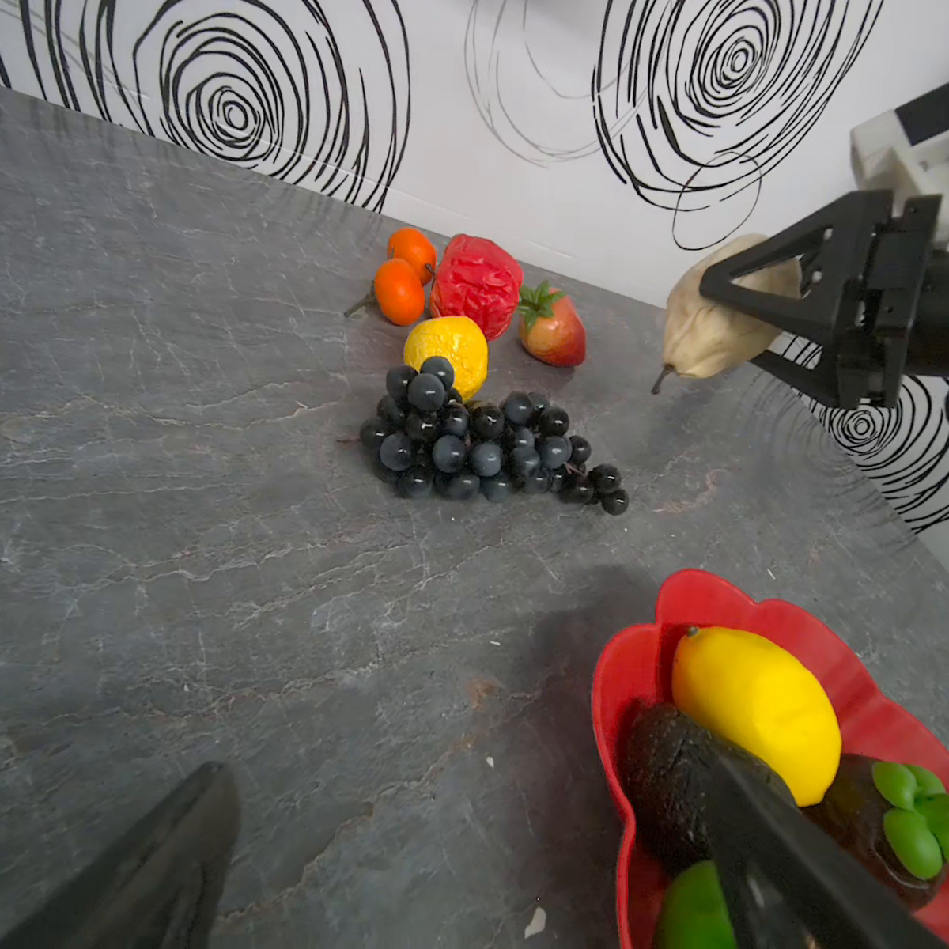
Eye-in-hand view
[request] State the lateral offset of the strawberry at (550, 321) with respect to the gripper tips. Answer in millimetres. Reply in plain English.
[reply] Relative to the jaws, the side-to-side position of the strawberry at (550, 321) is 63 mm right.
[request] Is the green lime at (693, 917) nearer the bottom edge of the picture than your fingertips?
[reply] Yes.
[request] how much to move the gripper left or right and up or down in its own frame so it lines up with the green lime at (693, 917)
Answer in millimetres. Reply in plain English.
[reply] Aligning the claw with the green lime at (693, 917) in the gripper frame takes 69 mm right and 103 mm down.
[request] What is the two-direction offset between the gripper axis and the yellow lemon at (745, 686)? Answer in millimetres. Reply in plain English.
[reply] Aligning the claw with the yellow lemon at (745, 686) in the gripper's own frame takes 121 mm right and 97 mm down.
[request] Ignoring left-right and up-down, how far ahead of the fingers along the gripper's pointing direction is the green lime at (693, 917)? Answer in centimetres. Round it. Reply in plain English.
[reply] Measured along the approach axis, the fingertips are short of the green lime at (693, 917) by 3 cm.
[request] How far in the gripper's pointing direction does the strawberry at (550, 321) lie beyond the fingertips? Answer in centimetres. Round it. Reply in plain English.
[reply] The forward distance from the fingertips along the gripper's axis to the strawberry at (550, 321) is 38 cm.
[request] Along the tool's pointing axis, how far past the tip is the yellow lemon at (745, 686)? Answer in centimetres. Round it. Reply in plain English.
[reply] Ignoring sideways offset, the yellow lemon at (745, 686) is ahead of the fingertips along the tool axis by 11 cm.
